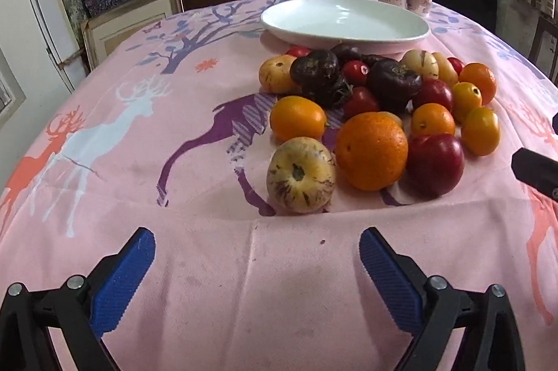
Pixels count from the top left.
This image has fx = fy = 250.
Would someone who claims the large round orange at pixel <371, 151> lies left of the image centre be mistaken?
yes

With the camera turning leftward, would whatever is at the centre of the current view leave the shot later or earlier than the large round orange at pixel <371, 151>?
later

